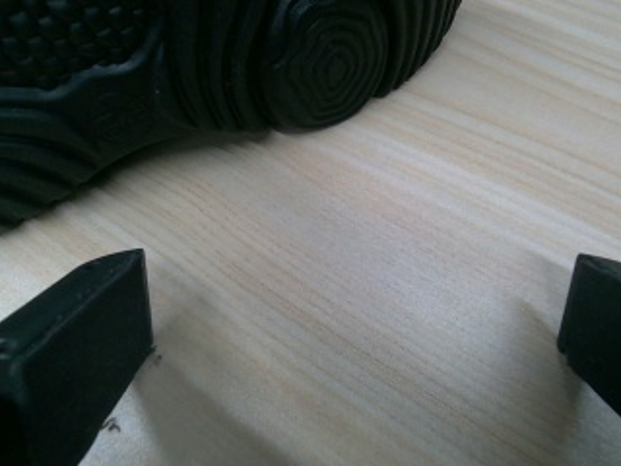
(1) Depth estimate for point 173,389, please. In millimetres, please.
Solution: around 93 mm
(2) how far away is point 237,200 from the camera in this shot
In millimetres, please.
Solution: around 114 mm
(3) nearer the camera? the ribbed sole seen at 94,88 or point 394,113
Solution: the ribbed sole seen at 94,88
